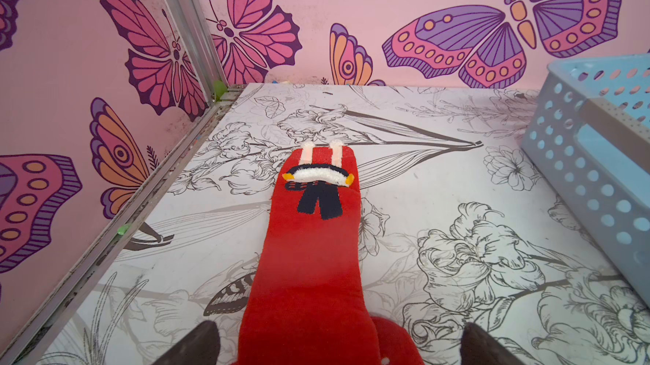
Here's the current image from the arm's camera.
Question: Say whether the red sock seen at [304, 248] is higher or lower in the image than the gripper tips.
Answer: higher

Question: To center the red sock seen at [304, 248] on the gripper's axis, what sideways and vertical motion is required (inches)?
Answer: 1.1 left, then 1.1 down

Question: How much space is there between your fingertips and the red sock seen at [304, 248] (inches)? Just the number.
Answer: 3.8

